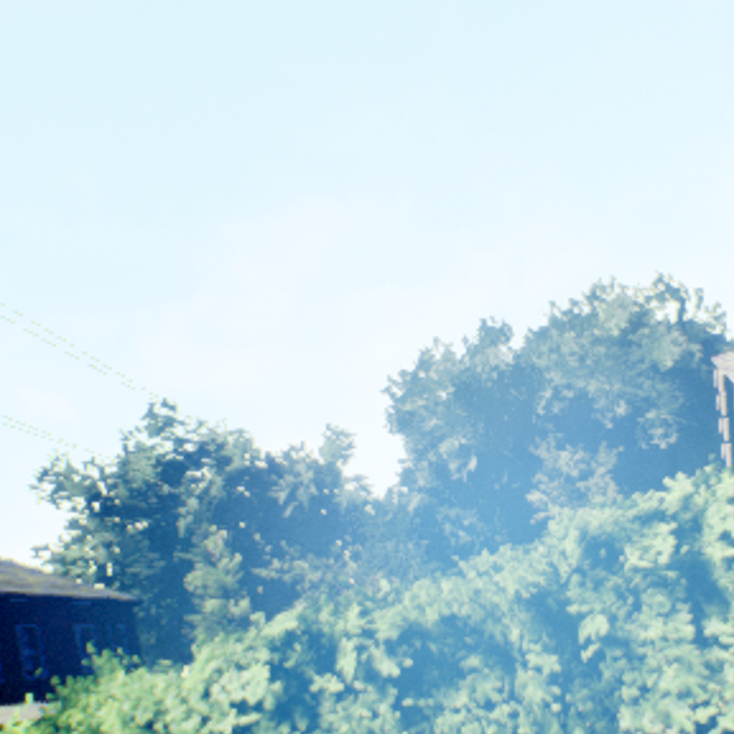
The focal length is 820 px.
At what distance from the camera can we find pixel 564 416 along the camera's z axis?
2349 inches

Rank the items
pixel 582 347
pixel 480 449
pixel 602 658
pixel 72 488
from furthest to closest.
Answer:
pixel 72 488 → pixel 582 347 → pixel 480 449 → pixel 602 658

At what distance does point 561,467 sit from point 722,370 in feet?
32.7

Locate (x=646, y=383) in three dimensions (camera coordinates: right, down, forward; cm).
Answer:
(2274, 154, 6298)

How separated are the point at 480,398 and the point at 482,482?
5.77m

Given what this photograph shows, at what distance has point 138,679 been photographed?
25.1ft

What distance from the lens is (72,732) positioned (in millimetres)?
7378

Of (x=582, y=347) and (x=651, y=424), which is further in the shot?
(x=582, y=347)

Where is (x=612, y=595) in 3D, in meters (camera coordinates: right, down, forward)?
(2.24, 2.08, 6.95)

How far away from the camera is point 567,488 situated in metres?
30.0

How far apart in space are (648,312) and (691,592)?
212ft

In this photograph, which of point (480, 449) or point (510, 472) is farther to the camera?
point (510, 472)

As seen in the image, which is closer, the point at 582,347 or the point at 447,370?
the point at 447,370

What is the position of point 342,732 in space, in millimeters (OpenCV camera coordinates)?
(-167, 3168, 6889)

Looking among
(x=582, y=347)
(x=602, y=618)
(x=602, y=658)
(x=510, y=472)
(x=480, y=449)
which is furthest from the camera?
(x=582, y=347)

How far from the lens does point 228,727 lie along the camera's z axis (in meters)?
7.11

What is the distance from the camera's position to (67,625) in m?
27.1

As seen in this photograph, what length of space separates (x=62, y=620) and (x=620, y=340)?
168ft

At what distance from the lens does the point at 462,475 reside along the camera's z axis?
52594mm

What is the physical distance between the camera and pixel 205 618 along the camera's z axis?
66.9m

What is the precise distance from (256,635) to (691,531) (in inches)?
160

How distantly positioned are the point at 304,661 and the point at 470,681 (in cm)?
155

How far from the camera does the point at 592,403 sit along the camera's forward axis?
61.5 metres
